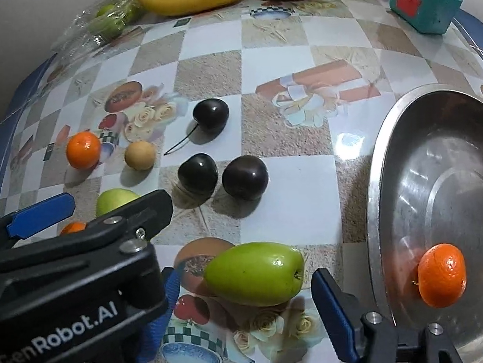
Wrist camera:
> How long is the green fruit @ (258, 273)? In millimetres, please. Reply in plain English.
It measures roughly 55 millimetres.
